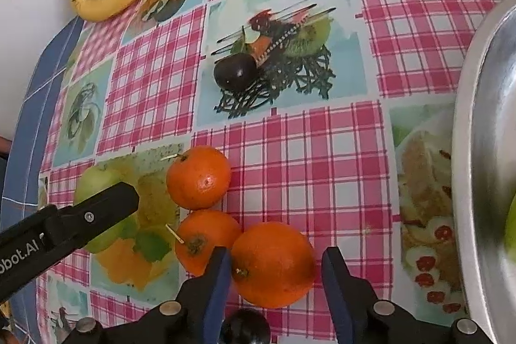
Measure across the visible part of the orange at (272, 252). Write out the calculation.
True size ~ 3.8 cm
Endpoints: (270, 221), (276, 307)
Size in the image = sqrt((276 - 270)**2 + (307 - 221)**2) = 86 px
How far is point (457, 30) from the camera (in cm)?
12.3
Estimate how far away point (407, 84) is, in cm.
13.2
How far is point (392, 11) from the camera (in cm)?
14.1
